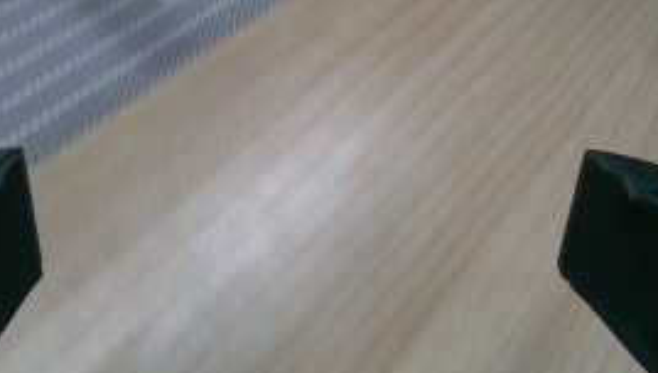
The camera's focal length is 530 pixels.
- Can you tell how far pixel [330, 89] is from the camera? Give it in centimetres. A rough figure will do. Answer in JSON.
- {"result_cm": 19}
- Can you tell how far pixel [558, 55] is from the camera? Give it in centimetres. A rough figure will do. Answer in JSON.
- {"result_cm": 22}
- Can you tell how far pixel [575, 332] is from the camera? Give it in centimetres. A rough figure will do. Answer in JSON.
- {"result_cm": 16}
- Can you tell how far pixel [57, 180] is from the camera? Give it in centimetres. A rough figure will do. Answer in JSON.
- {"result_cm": 15}
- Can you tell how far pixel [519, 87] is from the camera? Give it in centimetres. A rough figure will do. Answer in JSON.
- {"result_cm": 20}
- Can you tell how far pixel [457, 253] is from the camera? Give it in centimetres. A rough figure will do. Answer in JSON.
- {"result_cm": 16}
